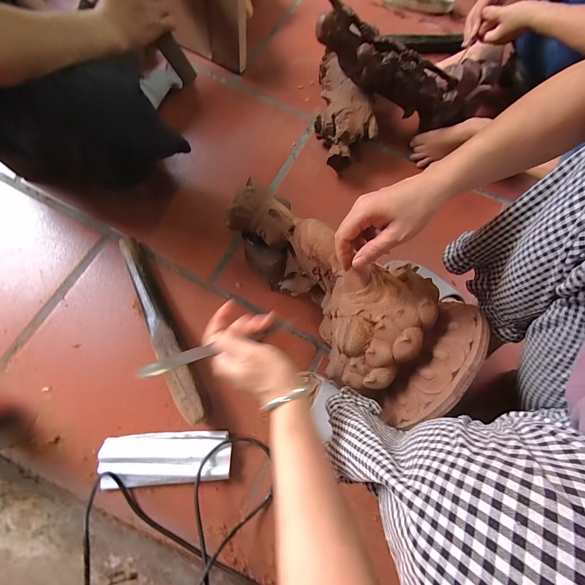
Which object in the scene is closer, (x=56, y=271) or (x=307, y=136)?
(x=56, y=271)

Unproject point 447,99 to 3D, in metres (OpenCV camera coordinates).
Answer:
(0.367, -0.455, 0.663)

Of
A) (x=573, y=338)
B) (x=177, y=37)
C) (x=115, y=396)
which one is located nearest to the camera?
(x=573, y=338)

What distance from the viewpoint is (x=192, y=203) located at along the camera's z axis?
0.669 m

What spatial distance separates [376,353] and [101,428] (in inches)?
19.96

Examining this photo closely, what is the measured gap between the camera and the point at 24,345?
54.4cm

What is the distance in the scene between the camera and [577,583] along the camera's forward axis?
9.6cm

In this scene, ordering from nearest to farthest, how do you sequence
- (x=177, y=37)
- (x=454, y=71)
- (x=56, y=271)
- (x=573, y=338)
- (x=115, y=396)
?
1. (x=573, y=338)
2. (x=115, y=396)
3. (x=56, y=271)
4. (x=454, y=71)
5. (x=177, y=37)

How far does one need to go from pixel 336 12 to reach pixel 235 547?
1004 millimetres

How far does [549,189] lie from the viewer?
28.4 cm

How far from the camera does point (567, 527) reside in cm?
10.5

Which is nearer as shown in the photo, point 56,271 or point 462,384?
point 462,384

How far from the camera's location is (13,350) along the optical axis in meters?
0.544

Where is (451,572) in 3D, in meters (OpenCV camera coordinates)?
(0.069, 0.121, 0.122)

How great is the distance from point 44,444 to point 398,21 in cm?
152.4

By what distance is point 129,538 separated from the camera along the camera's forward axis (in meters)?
0.435

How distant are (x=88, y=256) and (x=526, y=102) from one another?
752mm

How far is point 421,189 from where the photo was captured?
292 mm

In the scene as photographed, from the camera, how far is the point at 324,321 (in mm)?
505

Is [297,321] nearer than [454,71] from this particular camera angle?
Yes

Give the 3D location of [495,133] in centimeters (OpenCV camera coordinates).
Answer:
(20.9, -16.4, 28.9)

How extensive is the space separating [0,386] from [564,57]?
1.309m

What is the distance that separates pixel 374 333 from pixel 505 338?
203 millimetres
